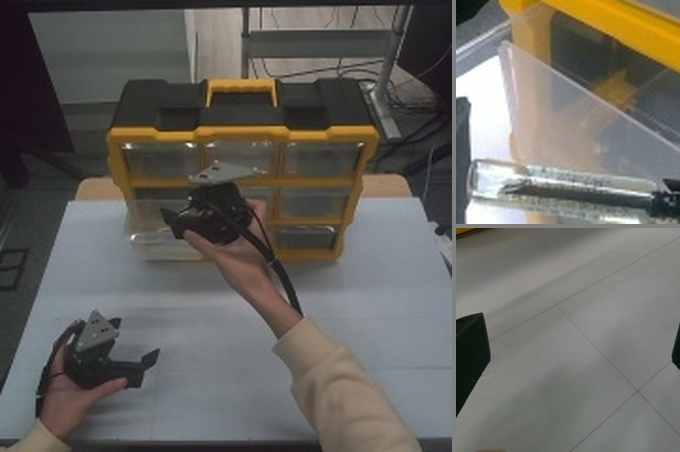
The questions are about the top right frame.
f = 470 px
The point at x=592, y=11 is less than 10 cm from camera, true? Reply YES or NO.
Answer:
NO.
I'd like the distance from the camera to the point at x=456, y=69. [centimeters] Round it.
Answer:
18
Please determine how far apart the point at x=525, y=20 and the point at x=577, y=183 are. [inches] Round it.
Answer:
5
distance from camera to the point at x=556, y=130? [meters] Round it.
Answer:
0.19
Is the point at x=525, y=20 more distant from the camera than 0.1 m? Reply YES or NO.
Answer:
YES.
